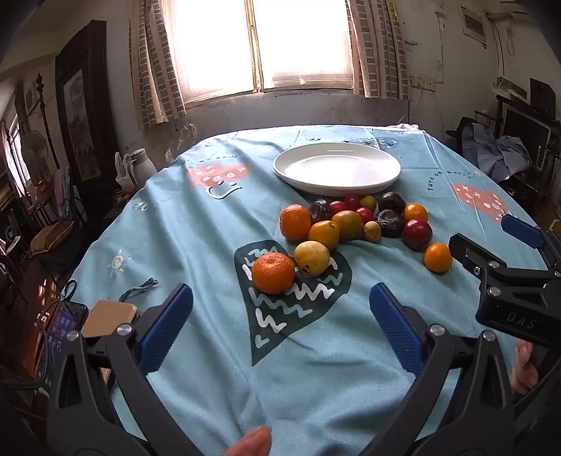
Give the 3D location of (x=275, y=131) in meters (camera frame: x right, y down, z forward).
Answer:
(-0.021, -0.335, 0.749)

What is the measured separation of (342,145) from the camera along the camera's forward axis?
499mm

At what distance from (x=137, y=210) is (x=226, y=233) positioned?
0.24m

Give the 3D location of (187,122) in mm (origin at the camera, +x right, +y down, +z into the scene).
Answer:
(-592, -633, 1178)

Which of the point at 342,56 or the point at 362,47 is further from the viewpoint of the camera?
the point at 342,56

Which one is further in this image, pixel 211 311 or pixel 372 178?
pixel 372 178

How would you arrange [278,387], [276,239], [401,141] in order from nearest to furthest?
[278,387]
[276,239]
[401,141]

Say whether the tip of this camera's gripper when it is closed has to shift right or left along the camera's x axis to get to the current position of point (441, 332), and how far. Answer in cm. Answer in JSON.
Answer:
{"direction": "right", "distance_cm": 6.2}

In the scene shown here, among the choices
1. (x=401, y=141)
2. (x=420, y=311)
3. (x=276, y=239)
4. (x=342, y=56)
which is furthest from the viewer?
(x=342, y=56)

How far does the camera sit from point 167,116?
1.05 m

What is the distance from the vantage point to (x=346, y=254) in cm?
25.6

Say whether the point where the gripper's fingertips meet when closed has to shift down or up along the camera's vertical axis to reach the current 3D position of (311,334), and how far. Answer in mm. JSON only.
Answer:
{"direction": "down", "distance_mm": 67}

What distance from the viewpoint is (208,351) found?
16.5 centimetres

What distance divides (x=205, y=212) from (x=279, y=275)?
195 millimetres

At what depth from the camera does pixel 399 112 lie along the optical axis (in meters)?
1.05

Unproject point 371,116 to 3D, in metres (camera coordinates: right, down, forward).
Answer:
(0.547, -0.636, 1.103)

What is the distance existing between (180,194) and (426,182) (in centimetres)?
49.8

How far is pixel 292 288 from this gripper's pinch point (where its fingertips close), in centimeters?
10.0

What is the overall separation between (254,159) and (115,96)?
1496 mm

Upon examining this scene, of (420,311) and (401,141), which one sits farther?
(401,141)

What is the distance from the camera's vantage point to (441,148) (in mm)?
498

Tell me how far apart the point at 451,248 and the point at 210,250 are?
10.74 inches

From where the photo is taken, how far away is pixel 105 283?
9.25 inches

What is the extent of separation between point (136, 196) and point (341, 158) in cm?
50.6

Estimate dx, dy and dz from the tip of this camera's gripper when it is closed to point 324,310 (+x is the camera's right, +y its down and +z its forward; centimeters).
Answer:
(4.3, 5.0, 6.4)

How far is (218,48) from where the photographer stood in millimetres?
944

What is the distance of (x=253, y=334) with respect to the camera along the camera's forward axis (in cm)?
18.3
